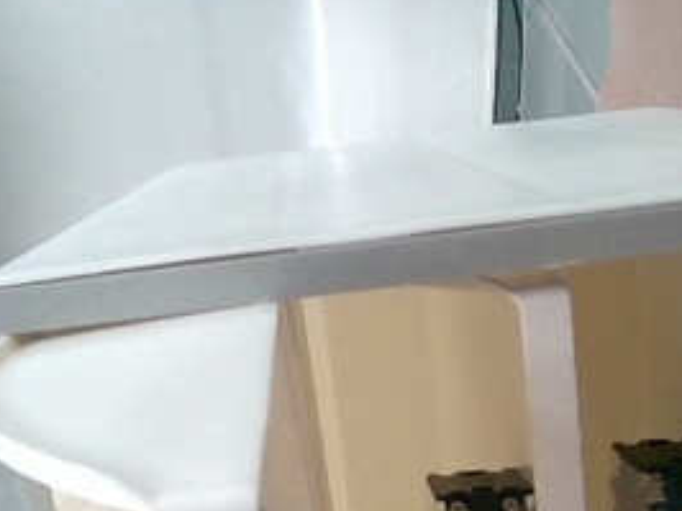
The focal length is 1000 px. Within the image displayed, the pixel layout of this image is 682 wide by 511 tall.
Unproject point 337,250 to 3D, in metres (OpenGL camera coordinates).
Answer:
(-0.001, 0.001, -0.216)

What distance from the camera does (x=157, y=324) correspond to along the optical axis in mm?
220

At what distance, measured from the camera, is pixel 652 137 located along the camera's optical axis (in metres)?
0.365

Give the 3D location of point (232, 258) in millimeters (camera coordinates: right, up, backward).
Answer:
(-24, -1, -217)

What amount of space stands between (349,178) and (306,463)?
0.475 ft

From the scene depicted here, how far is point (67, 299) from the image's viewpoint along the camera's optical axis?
217 millimetres

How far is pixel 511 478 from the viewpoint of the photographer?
306 mm

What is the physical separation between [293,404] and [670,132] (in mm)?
243

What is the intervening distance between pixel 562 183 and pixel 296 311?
3.05 inches

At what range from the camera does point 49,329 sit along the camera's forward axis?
0.220 meters

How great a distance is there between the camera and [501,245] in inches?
8.54

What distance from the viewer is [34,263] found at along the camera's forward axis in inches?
9.59

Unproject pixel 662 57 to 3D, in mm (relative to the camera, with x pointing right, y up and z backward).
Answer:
(186, 113, -585)

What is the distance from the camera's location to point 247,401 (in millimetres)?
154

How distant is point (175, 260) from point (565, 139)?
220mm

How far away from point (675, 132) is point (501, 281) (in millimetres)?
182

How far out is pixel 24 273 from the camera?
0.746ft
